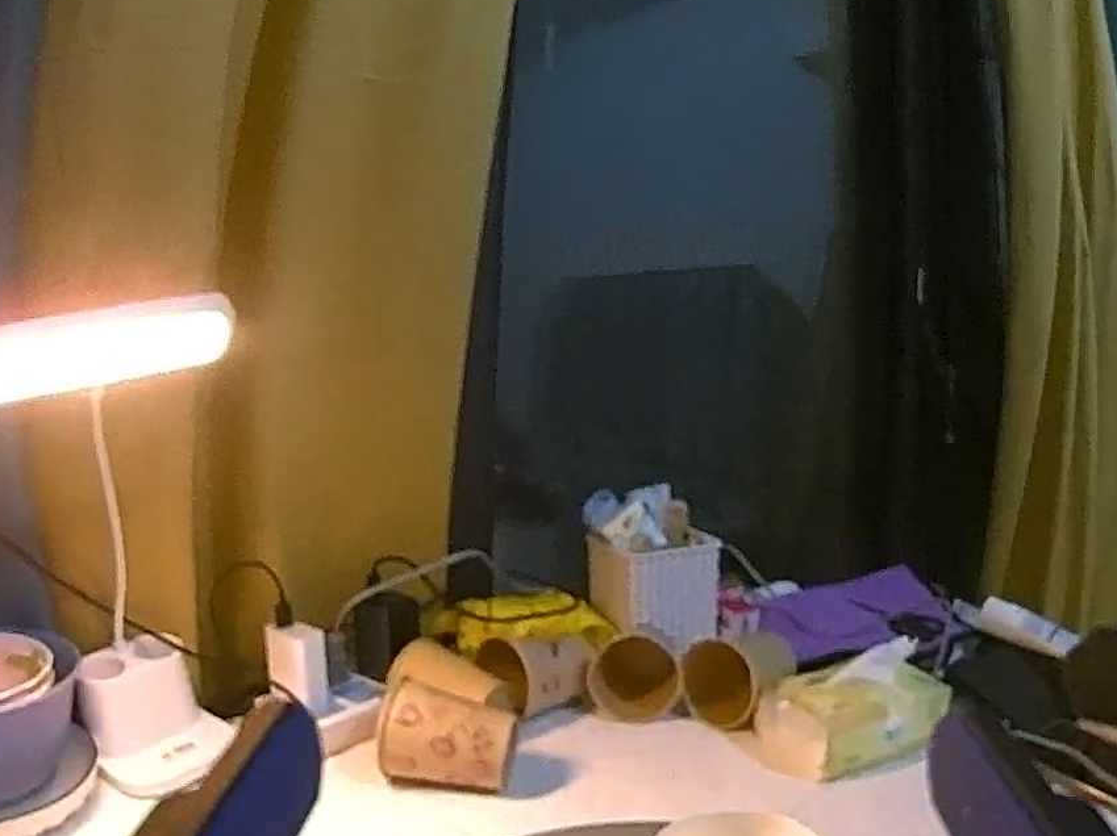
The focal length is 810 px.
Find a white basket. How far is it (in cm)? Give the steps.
Location: (663, 589)
Edge pixels: (590, 590), (717, 590)
Size in pixels = 717 − 590 = 127 px
Real size ≈ 11.8 cm
Distance = focal length × real size / size in pixels = 810 × 11.8 / 127 = 75.3 cm
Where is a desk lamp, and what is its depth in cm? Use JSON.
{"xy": [151, 732], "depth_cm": 48.1}
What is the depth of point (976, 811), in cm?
9.6
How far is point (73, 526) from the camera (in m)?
0.461
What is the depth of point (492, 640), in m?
0.623
